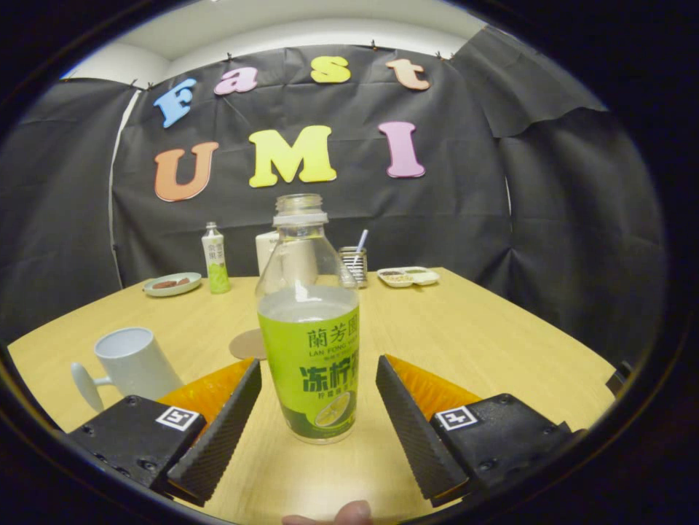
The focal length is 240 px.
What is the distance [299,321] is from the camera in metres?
0.106

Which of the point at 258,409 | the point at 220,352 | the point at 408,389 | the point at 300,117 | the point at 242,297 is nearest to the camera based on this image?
the point at 408,389

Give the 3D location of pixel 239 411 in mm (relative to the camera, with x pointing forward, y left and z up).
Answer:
(82, 51, -84)

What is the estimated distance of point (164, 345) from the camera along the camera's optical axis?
26.1 centimetres

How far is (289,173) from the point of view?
795 millimetres

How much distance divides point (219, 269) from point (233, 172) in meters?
0.478

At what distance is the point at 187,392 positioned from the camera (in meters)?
0.076

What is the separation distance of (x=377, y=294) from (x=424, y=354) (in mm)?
299

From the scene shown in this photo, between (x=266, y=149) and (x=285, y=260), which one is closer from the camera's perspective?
(x=285, y=260)

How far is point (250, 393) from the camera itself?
10.3 centimetres

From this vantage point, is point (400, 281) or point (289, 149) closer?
point (400, 281)

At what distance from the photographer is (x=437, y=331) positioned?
35.5 centimetres

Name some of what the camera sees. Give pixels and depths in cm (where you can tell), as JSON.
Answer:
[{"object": "round brown coaster", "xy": [248, 344], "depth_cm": 30.8}, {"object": "metal holder", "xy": [353, 264]}, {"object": "divided white dish", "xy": [408, 276], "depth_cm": 62.6}, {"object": "white container", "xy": [266, 249]}, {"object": "white cup", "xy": [135, 361], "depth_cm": 11.0}, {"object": "plate", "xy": [172, 284]}]

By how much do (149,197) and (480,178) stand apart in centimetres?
140.1

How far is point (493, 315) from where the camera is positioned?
1.288 ft

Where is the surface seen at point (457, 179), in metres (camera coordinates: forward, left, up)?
(0.798, -0.434, 0.369)

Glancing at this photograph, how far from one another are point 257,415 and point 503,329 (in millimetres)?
393

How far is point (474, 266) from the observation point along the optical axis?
843 millimetres
